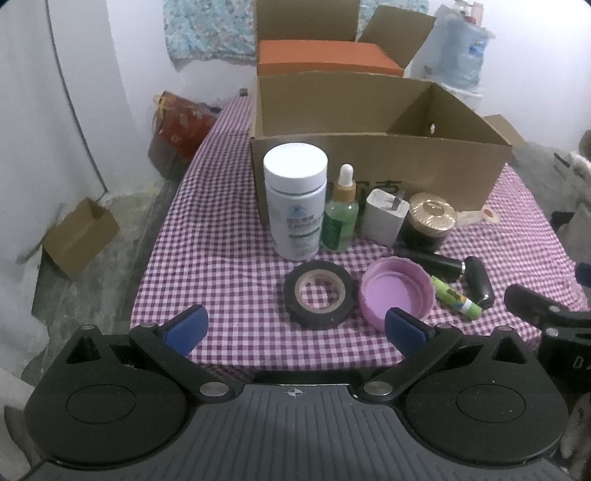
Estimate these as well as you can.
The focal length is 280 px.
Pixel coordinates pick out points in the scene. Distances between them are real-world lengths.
Straight-line distance, point (x=440, y=82) to point (x=423, y=350): 63.6 inches.
From the camera's viewpoint, the farther of point (x=113, y=318) and point (x=393, y=265) is point (x=113, y=318).
The distance from point (x=393, y=265) to point (x=294, y=236) is 4.0 inches.
Point (x=294, y=236) sits 9.8 inches from the camera.
Relative to the camera, point (x=423, y=350) sits at a depth of 2.9 inches.
Of point (x=349, y=246) and point (x=440, y=82), the one in front from the camera's view is point (x=349, y=246).
Point (x=147, y=181) lies at roughly 42.2 inches from the camera.
